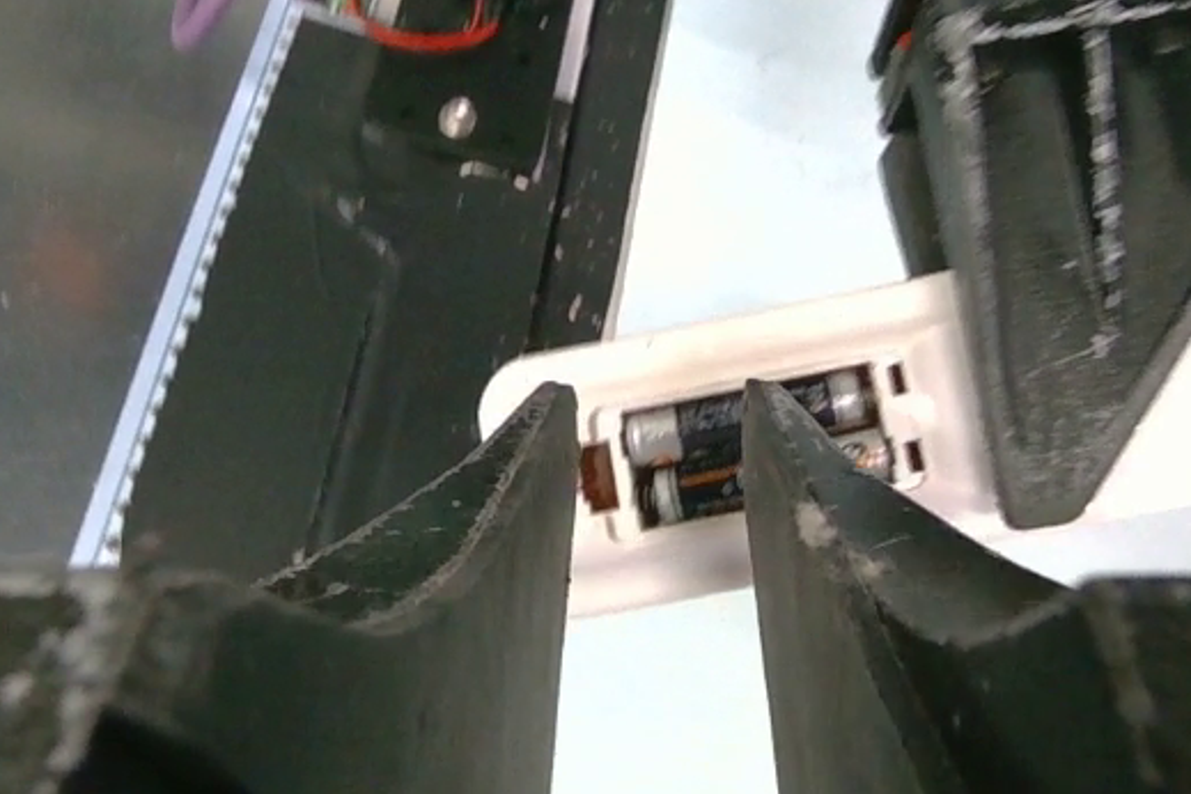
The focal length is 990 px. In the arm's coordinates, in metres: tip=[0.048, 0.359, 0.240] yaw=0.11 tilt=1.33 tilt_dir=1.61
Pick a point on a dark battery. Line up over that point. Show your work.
Dark battery: at (684, 434)
Spot straight below the gripper: (622, 444)
Offset right in the image ~ 0.010 m
Offset up in the image ~ 0.002 m
Image right, in the arm's axes = (cos(yaw), sin(yaw)) = (cos(0.11), sin(0.11)) = (0.994, 0.110)
Image up, in the arm's axes = (-sin(yaw), cos(yaw)) = (-0.110, 0.994)
Move = offset right * image right + offset up * image up = 0.010 * (0.994, 0.110) + 0.002 * (-0.110, 0.994) = (0.010, 0.003) m
Target = tip + move = (0.048, 0.359) + (0.010, 0.003) = (0.058, 0.362) m
Distance to move = sqrt(0.010**2 + 0.003**2) = 0.010 m
Already lined up (within 0.02 m)? 0.010 < 0.02, so yes
